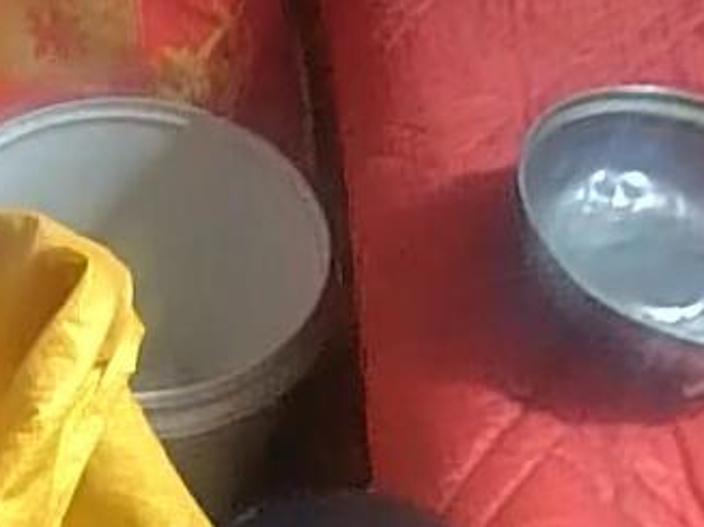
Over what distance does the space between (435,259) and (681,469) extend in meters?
0.144

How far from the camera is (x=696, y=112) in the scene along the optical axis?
55.7 centimetres

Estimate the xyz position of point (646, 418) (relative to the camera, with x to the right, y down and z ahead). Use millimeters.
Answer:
(110, 60, 492)

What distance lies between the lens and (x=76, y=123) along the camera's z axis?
86.1 cm

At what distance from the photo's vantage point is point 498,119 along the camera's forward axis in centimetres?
62.5

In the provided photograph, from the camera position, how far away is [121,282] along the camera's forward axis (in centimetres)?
51.6

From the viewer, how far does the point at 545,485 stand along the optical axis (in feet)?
1.523

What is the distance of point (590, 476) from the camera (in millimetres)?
474

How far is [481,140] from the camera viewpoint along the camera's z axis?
62.0 centimetres

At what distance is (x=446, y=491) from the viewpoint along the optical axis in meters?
0.472

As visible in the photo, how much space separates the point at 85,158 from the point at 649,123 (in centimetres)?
45.1

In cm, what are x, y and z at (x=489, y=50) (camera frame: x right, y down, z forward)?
(6.8, -11.0, 65.5)

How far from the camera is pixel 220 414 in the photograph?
72.5 cm

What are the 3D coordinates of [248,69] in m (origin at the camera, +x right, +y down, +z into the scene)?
(-0.076, -0.139, 0.871)
